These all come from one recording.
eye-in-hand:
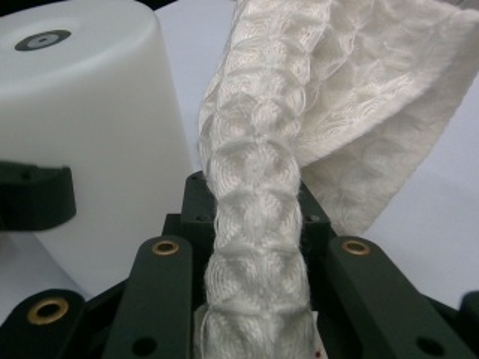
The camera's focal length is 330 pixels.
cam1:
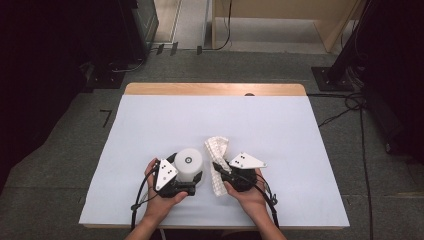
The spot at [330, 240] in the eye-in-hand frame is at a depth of 8.4 cm.
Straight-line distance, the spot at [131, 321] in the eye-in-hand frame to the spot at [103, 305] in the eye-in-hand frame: 1.5 cm.
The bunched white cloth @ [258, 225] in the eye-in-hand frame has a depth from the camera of 7.2 cm.
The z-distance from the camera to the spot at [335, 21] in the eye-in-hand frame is 10.0 cm.
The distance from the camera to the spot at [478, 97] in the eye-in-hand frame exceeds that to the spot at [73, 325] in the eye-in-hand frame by 21.5 cm.
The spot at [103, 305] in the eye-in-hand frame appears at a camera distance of 6.3 cm.
